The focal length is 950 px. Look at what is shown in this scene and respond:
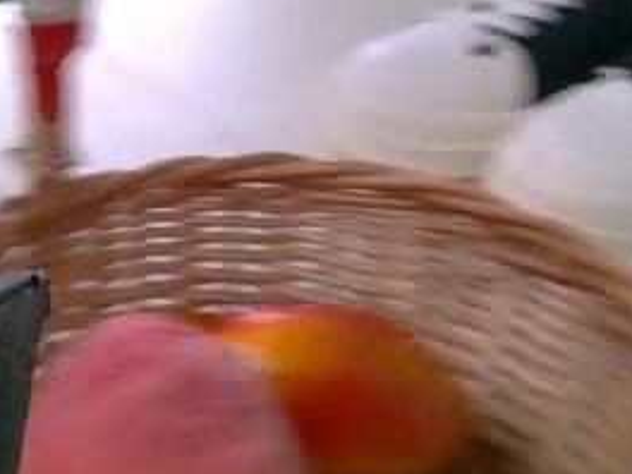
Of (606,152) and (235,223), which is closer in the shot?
(235,223)

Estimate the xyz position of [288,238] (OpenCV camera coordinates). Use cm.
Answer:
(-0.9, 0.0, 29.2)

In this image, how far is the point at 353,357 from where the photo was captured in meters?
0.228

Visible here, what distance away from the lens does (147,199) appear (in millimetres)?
270

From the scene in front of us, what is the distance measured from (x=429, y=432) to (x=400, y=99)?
272 mm

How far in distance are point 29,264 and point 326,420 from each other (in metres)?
0.090

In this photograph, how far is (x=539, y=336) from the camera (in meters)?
0.265

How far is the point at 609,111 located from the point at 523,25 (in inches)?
3.89

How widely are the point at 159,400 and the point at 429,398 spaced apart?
8.8 centimetres

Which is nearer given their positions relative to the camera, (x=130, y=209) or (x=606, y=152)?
(x=130, y=209)

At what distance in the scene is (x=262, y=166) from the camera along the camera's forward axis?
0.918 ft

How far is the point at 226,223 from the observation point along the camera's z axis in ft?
0.936

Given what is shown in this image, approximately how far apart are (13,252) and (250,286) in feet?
0.260

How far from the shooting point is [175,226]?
0.913ft

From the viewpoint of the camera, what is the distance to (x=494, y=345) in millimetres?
277

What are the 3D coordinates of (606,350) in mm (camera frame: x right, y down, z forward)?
(76, 30, 247)

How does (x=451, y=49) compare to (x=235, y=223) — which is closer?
(x=235, y=223)

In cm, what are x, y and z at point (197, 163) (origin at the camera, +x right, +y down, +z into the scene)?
(-3.4, -2.1, 27.4)

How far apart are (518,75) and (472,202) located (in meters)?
0.232

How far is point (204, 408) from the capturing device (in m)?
0.176

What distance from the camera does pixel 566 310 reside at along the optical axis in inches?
10.17
